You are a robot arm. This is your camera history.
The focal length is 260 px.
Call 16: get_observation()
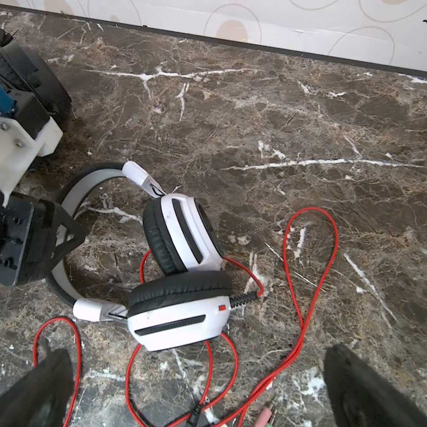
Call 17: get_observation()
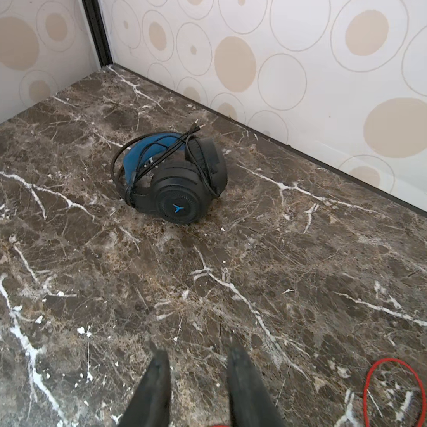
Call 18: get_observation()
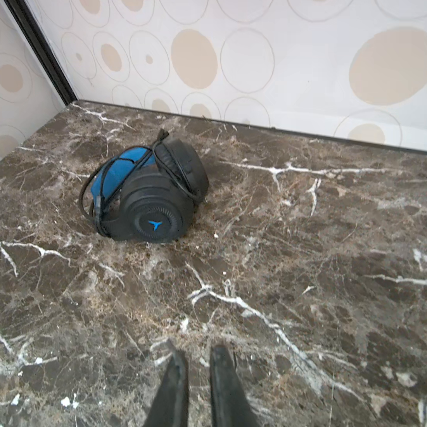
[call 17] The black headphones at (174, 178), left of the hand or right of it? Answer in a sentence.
With respect to the fingers, the black headphones at (174, 178) is located on the left.
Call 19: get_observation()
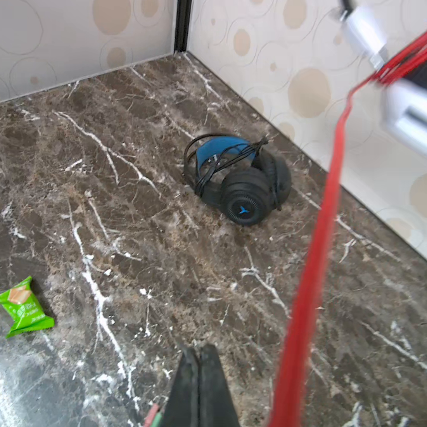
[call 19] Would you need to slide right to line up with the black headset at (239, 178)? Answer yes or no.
Yes.
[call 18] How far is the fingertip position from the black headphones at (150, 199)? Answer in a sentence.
The distance from the fingertips to the black headphones at (150, 199) is 9.6 in.
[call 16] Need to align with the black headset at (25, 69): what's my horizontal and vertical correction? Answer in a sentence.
To line the gripper up with the black headset at (25, 69), it should move 7.8 in to the left and 3.5 in up.
